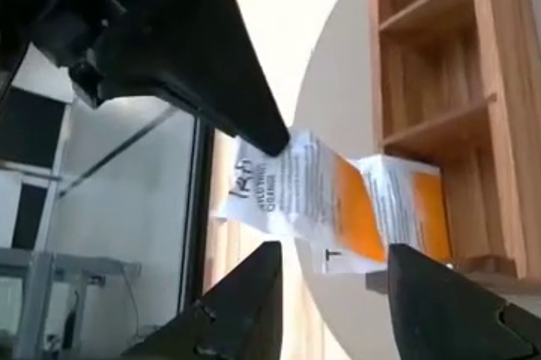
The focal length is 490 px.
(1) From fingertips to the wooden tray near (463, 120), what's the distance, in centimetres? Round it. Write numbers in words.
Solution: sixteen centimetres
